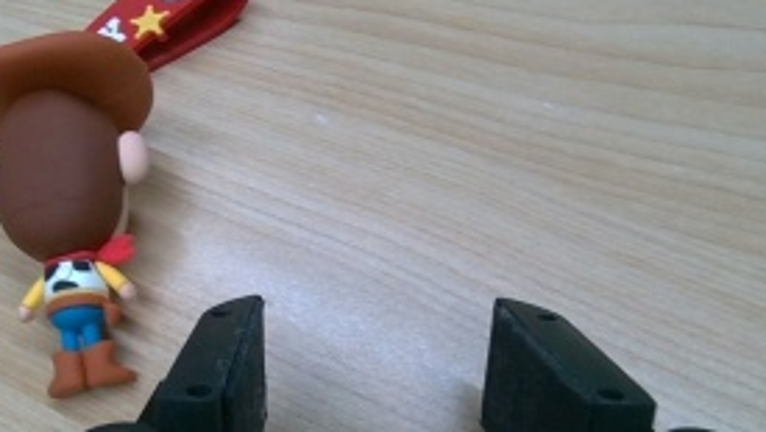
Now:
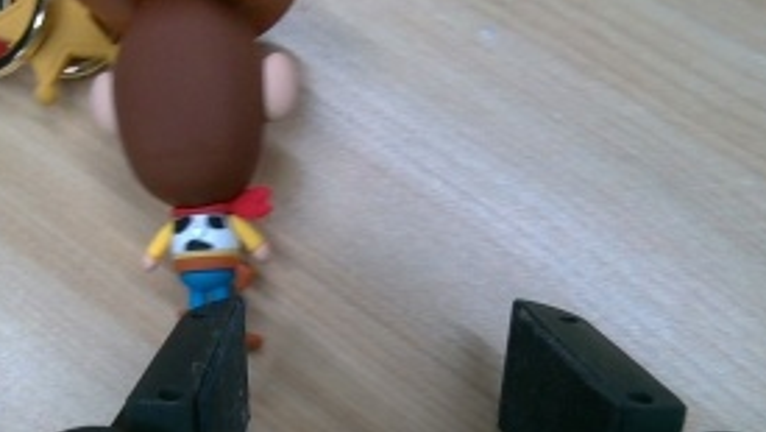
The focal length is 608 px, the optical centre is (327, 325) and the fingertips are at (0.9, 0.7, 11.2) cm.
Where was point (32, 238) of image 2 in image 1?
out of view
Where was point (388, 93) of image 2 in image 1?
[242, 168]
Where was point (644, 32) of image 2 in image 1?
[449, 98]
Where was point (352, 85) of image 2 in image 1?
[211, 167]
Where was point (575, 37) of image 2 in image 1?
[393, 110]
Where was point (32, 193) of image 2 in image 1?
out of view
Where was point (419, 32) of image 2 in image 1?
[264, 123]
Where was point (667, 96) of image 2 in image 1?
[476, 138]
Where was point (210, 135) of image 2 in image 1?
[69, 187]
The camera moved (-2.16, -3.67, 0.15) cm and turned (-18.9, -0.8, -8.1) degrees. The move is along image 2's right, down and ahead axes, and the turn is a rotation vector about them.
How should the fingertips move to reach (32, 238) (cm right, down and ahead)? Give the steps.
In image 1: out of view, so can't triangulate
Estimated depth ≈ 11.8 cm
Right of the camera = (x - centre x) × depth / focal length = (32 - 327) × 11.8 / 608 = -5.7 cm
Down from the camera = (y - centre y) × depth / focal length = (238 - 325) × 11.8 / 608 = -1.7 cm
Offset = (right, down, depth) - fingertips = (-5.7, -1.7, 11.8) - (0.9, 0.7, 11.2) = (-6.6, -2.4, 0.6) cm
Between the fingers? no
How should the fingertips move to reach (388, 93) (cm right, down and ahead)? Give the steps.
In image 1: (242, 168)
Lens distortion: small
Corrected for the turn = (242, 168) rotated by (18.9, 0.8, 8.1) degrees = (280, -87)
Disparity in y = -87 - 93 = -180 px
Pixels from centre = -87 - 325 = -412 px
Depth = (focal length × move down - pixels from centre × move ahead) / disparity = (608 × (-3.67) - (-412) × 0.15) / (-180) = (-2231.36 - (-61.8)) / (-180) = -2169.56 / (-180) = 12.1 cm
Right of the camera = (x - centre x) × depth / focal length = (388 - 327) × 12.1 / 608 = 1.2 cm
Down from the camera = (y - centre y) × depth / focal length = (93 - 325) × 12.1 / 608 = -4.6 cm
Offset = (right, down, depth) - fingertips = (1.2, -4.6, 12.1) - (0.9, 0.7, 11.2) = (0.3, -5.3, 0.9) cm
Between the fingers? no
